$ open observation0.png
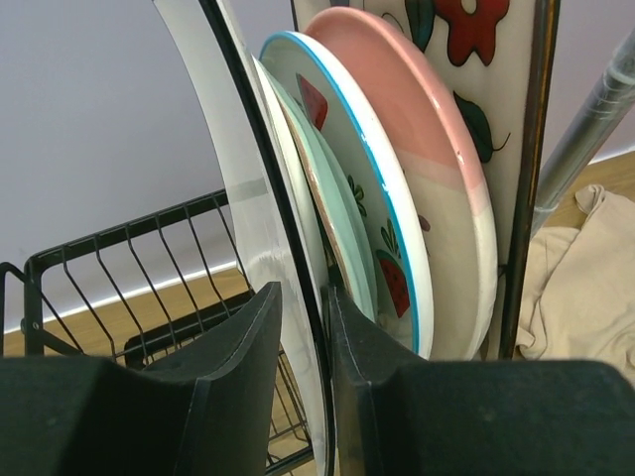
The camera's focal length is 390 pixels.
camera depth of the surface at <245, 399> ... 8.3 centimeters
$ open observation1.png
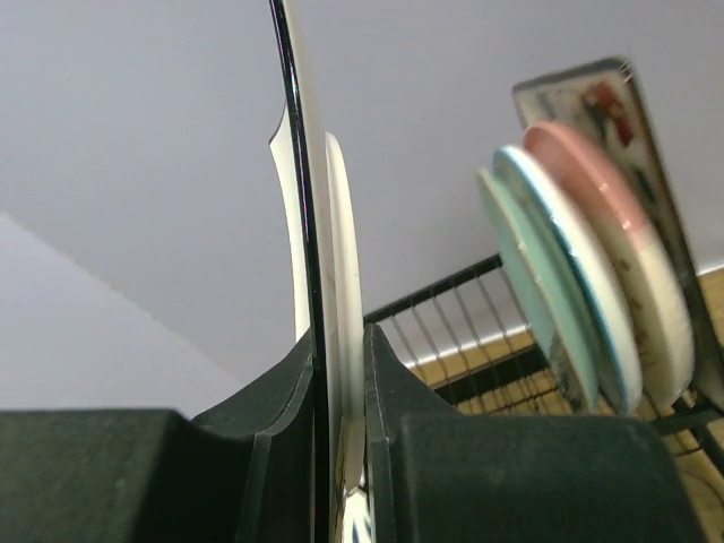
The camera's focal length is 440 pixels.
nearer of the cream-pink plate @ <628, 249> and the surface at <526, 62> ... the cream-pink plate @ <628, 249>
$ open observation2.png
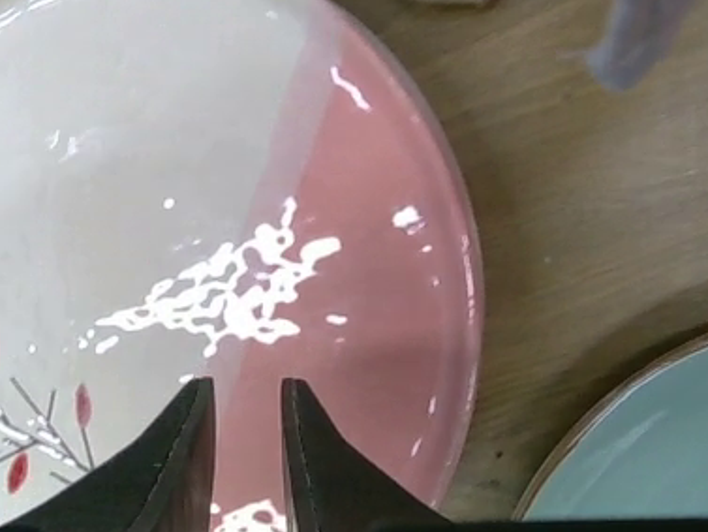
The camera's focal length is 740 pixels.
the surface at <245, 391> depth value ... 20.7 centimeters
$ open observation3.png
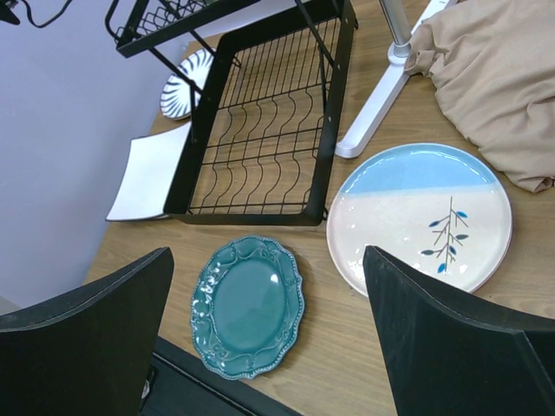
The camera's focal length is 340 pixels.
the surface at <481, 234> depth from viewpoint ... 36.4 centimeters
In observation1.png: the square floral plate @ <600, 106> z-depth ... 23.6 centimeters
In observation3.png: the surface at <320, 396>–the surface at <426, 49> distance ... 47.9 centimeters
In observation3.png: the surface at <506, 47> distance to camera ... 42.4 centimeters
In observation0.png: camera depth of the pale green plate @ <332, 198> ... 12.8 centimeters
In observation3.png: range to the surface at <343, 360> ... 41.0 centimeters
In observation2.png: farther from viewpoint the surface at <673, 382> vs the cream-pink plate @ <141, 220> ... the cream-pink plate @ <141, 220>
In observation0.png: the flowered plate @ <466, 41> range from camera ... 14.1 centimeters
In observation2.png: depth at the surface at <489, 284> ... 20.7 centimeters
